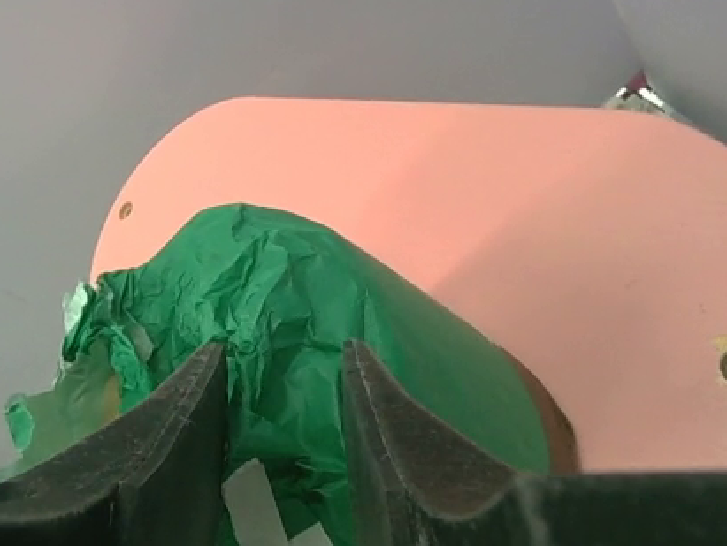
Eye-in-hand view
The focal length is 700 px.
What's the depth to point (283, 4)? 505 millimeters
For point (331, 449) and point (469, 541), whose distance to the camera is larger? Point (331, 449)
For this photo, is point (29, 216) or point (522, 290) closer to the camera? Point (522, 290)
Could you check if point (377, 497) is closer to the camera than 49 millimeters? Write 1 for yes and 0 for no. 0
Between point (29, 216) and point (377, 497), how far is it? 517 millimeters
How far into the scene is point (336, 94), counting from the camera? 576 millimeters
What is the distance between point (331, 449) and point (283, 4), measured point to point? 438 millimeters
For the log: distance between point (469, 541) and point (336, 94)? 562 millimeters
